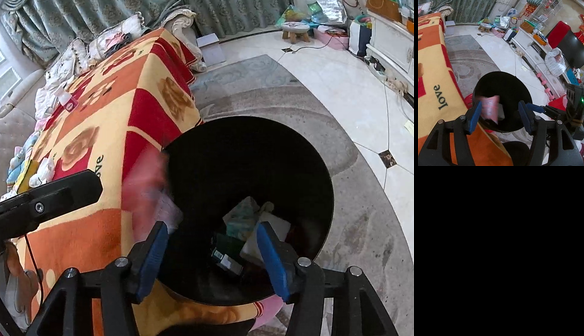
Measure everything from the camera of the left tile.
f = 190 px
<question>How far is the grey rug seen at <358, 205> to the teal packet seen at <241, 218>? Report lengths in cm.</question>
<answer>It's about 49.8 centimetres.</answer>
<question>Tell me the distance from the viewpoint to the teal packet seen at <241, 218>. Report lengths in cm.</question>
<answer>The camera is 33.5 centimetres from the teal packet seen at <241, 218>.</answer>
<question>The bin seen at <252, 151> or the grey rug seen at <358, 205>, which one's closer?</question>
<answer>That would be the bin.</answer>
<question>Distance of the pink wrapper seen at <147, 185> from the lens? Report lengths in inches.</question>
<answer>The depth is 9.2 inches.</answer>
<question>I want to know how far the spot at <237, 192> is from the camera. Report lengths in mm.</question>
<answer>Roughly 329 millimetres from the viewpoint.</answer>
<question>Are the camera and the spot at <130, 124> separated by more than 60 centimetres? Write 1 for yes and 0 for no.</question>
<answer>0</answer>
